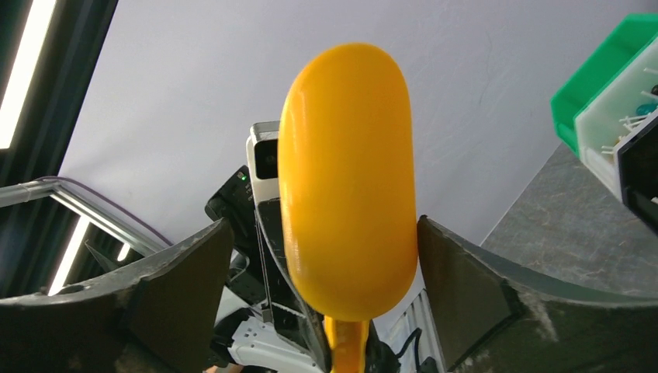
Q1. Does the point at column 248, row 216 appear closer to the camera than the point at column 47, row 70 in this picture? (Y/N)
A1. Y

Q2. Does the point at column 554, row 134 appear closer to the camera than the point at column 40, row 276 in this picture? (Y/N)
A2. Y

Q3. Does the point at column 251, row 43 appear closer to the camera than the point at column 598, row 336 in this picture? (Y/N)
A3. N

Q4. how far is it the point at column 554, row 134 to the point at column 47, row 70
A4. The distance separating the point at column 554, row 134 and the point at column 47, row 70 is roughly 2597mm.

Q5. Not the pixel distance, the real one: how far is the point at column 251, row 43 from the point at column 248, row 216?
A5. Going straight from the point at column 251, row 43 to the point at column 248, row 216 covers 505mm.

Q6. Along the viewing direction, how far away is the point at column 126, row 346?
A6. Along the camera's viewing axis, the point at column 126, row 346 is 71mm out.

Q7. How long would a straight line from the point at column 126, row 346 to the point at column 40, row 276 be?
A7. Measured point to point, the point at column 126, row 346 and the point at column 40, row 276 are 3776mm apart.

